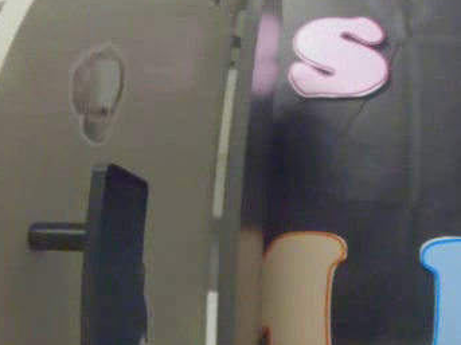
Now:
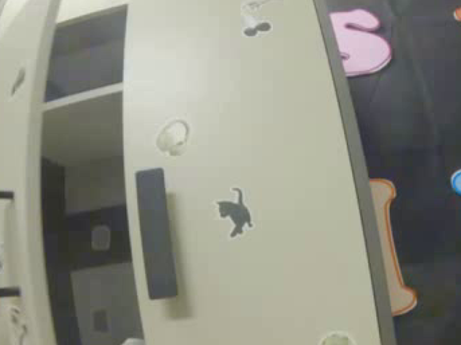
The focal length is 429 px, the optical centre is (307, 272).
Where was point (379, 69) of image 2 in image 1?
[366, 93]
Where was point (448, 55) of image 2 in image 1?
[458, 90]
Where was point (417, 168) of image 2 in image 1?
[382, 226]
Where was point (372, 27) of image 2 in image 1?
[373, 41]
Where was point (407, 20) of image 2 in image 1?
[419, 39]
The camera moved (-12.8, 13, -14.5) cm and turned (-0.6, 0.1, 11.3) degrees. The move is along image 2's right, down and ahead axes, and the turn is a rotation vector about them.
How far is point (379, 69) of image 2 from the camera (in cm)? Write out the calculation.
Same point in image 1: (366, 93)
Lens distortion: too large to triangulate
Depth by eye: about 86.2 cm
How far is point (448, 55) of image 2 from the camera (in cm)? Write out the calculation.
Same point in image 1: (458, 90)
Lens distortion: too large to triangulate
Depth by eye: about 85.2 cm
